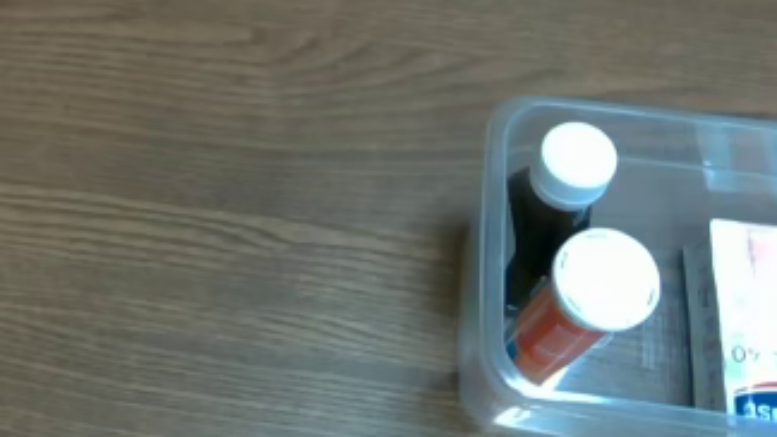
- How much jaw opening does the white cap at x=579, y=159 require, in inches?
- Maybe 1.1 in.
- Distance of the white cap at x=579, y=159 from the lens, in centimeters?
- It's about 29.8 cm away.
